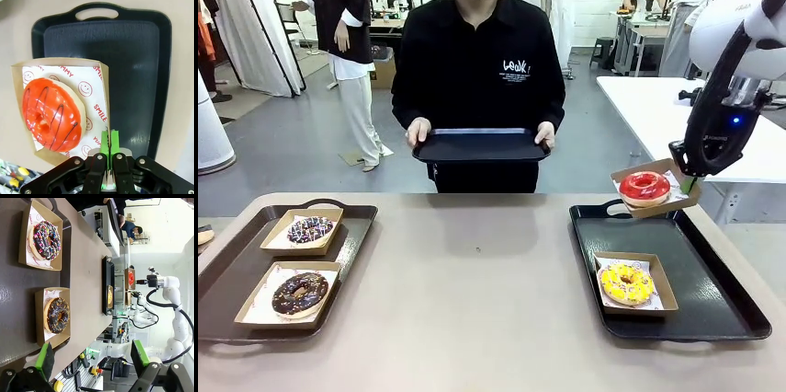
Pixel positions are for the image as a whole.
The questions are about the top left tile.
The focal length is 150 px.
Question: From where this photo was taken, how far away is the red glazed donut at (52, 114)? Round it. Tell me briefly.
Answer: The red glazed donut at (52, 114) lies at roughly 0.14 metres from the camera.

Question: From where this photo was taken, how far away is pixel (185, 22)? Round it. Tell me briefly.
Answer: Pixel (185, 22) lies at roughly 0.24 metres from the camera.

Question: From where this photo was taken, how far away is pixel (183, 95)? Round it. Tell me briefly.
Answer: Pixel (183, 95) lies at roughly 0.29 metres from the camera.

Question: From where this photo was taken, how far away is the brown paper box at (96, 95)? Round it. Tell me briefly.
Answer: The brown paper box at (96, 95) lies at roughly 0.15 metres from the camera.

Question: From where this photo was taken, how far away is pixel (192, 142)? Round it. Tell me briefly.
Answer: Pixel (192, 142) lies at roughly 1.27 metres from the camera.

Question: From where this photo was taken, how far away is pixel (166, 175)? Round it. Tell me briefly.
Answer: Pixel (166, 175) lies at roughly 0.08 metres from the camera.

